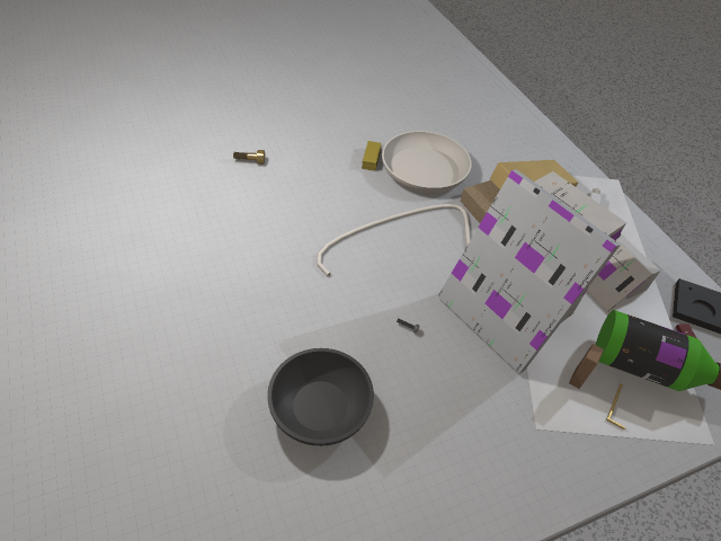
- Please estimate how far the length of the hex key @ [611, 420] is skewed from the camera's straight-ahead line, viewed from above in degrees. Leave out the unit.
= 28
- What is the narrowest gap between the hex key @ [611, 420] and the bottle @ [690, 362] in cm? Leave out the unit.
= 1.5
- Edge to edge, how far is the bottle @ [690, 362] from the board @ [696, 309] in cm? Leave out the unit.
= 7.3
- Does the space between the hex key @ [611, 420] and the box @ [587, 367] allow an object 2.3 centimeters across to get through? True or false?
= True.
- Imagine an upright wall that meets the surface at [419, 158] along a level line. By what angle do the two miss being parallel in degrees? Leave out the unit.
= 90
